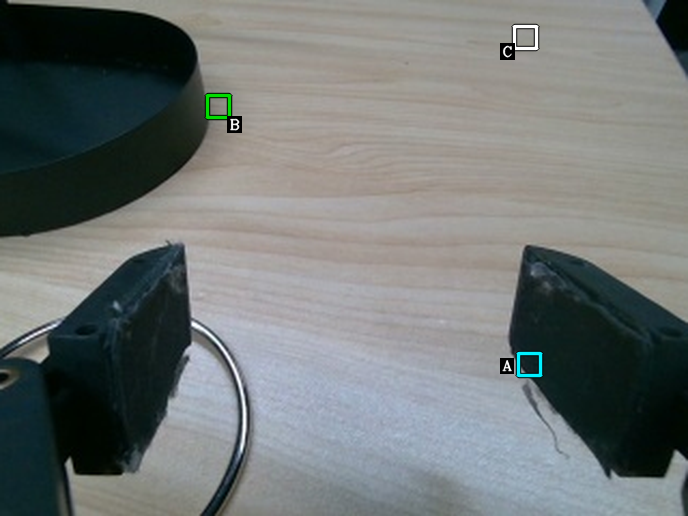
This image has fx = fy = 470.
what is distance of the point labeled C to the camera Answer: 31.4 cm
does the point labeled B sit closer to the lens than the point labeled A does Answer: no
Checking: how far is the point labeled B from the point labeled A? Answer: 21.4 cm
